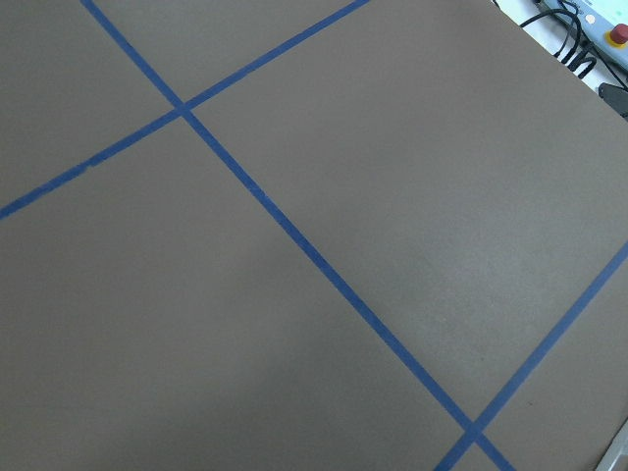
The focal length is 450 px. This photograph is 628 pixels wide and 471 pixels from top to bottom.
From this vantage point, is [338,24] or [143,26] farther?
[338,24]

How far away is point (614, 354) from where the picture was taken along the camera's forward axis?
422 mm

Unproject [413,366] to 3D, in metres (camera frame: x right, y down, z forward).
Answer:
(0.084, 0.114, 0.389)

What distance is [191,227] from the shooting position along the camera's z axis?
40.2 cm

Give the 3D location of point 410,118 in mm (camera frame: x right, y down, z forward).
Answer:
(101, -123, 482)

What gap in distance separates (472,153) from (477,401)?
247 millimetres

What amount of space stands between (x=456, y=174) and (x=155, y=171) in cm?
29.6

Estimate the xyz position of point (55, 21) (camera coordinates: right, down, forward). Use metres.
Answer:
(-0.262, -0.215, 0.455)

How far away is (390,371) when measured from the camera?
0.384m

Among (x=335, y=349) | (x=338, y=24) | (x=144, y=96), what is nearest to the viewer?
(x=335, y=349)

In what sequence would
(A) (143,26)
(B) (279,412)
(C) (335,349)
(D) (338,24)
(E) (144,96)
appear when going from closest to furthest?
(B) (279,412) < (C) (335,349) < (E) (144,96) < (A) (143,26) < (D) (338,24)

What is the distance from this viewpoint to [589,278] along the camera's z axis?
0.447 metres

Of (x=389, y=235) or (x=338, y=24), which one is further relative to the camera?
(x=338, y=24)

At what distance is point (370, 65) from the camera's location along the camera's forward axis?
49.9cm

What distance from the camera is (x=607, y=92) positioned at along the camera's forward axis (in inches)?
26.31

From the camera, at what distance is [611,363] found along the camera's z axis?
1.373 feet

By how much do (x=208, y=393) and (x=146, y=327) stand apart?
0.240 ft

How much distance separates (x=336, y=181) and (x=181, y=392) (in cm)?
23.2

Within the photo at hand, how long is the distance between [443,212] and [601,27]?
49.1cm

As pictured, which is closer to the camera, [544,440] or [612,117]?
[544,440]

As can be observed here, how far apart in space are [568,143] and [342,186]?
26.9cm

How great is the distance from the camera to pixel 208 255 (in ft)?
1.294

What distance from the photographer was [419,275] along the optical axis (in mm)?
420
